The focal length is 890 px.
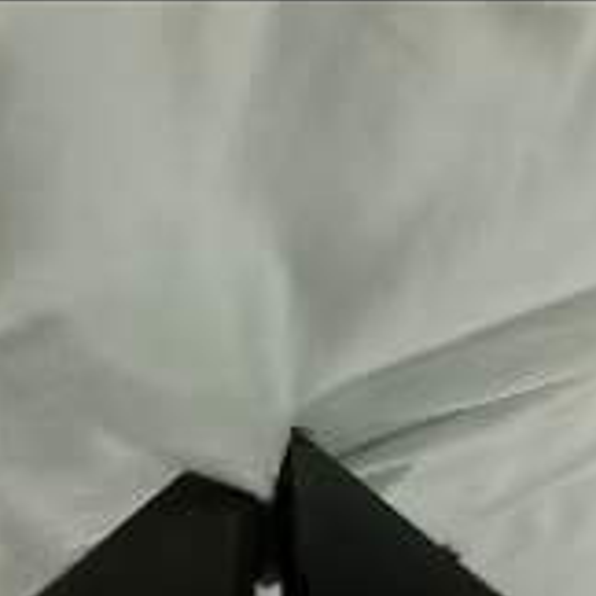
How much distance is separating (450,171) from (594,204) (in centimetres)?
4.5

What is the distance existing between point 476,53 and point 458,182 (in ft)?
0.096

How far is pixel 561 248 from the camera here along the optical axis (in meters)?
0.223

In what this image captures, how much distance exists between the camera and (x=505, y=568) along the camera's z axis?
0.965ft

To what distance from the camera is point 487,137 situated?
0.639 ft

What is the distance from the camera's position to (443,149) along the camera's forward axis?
0.192 metres

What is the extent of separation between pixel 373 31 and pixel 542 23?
3.9cm

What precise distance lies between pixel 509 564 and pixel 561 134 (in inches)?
6.16

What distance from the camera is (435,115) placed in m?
0.187

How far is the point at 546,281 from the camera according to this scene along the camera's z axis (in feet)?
0.748

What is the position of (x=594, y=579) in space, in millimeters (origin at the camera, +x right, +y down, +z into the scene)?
(108, 103, 321)

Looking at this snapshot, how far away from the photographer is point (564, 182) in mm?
211

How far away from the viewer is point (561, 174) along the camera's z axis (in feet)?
0.686

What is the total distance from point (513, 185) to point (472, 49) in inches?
1.47

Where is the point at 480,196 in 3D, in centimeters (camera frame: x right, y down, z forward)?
(4.2, -2.3, 20.4)

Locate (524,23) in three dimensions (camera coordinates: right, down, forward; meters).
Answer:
(0.046, -0.056, 0.182)

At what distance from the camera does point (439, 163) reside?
19.4cm
